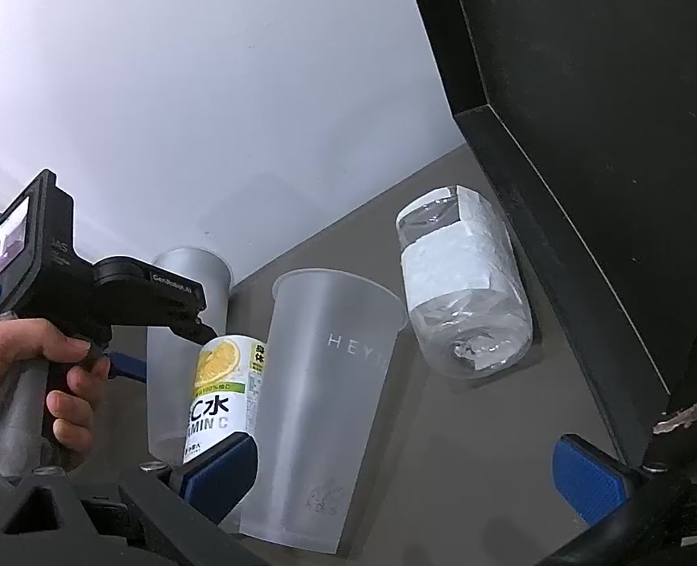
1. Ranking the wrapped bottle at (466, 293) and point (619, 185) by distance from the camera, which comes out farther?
the wrapped bottle at (466, 293)
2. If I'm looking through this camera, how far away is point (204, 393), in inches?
around 12.0 inches
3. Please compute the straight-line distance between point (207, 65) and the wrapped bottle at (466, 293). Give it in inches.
around 11.3 inches
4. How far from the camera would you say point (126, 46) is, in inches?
around 13.5 inches
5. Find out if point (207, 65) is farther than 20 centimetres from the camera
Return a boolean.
true
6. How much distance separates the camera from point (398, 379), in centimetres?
around 27.9 centimetres
